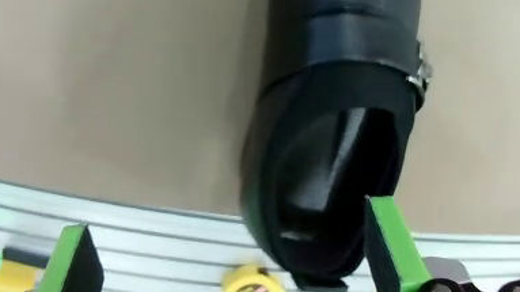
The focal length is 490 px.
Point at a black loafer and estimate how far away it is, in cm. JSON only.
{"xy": [345, 71], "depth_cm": 19.4}
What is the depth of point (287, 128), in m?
0.201
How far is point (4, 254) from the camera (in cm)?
47.5
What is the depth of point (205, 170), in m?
0.303
